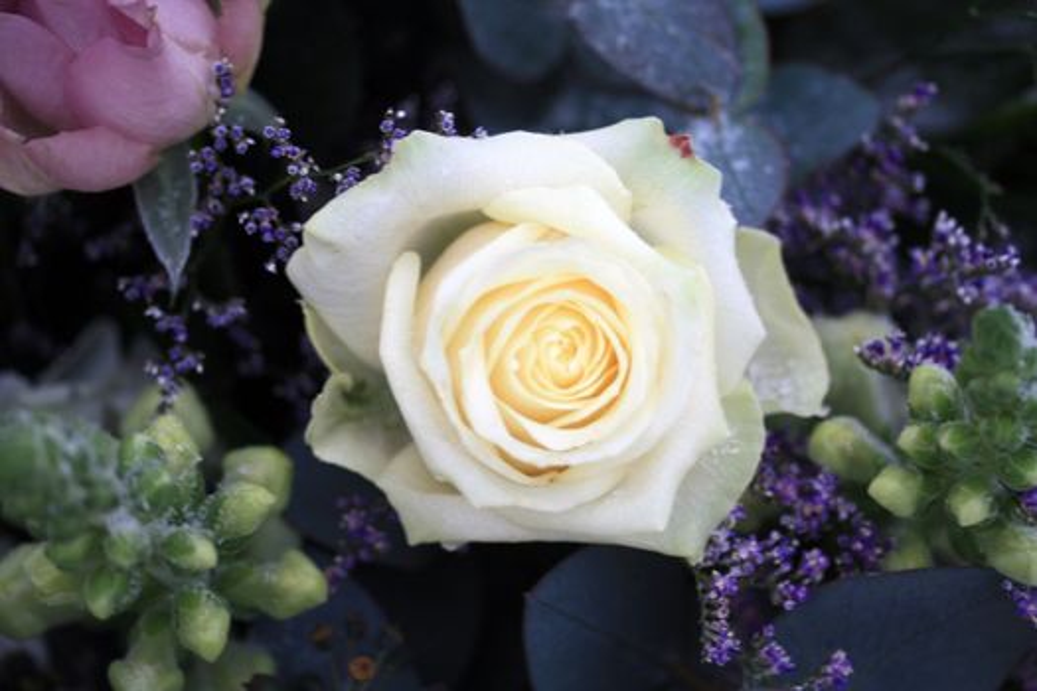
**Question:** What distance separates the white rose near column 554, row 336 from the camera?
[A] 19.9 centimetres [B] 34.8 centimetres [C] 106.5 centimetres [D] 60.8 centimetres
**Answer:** [B]

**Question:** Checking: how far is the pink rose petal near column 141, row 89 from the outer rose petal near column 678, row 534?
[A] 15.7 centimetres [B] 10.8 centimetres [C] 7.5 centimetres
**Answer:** [B]

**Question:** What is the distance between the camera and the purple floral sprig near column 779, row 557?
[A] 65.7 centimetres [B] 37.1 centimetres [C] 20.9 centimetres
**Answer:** [B]

